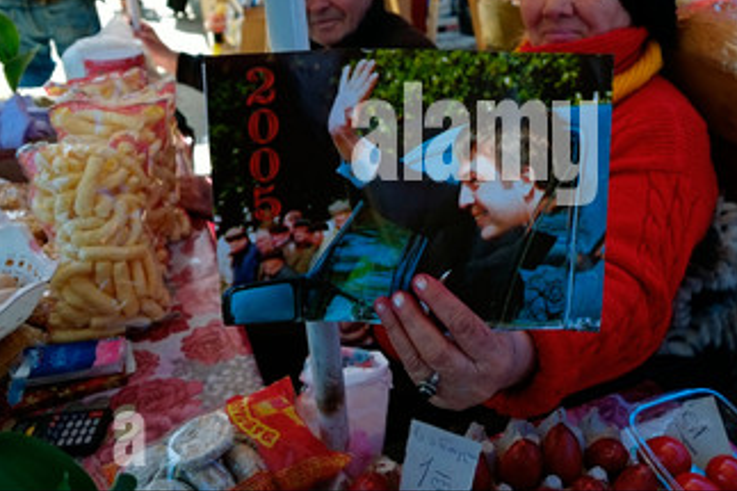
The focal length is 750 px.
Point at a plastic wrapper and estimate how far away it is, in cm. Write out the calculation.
Position in the image: (96, 238)
Endpoints: (74, 140), (115, 334)
Apparent span = √((115 - 74)² + (334 - 140)²) = 198 px
True span ≈ 24.5 cm
Depth = focal length · true span / apparent span = 750 · 24.5 / 198 = 92.8 cm
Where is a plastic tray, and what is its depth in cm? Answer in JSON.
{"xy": [733, 428], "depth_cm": 84.7}
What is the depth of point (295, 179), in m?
0.613
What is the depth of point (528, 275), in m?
0.631
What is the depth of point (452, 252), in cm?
63.1
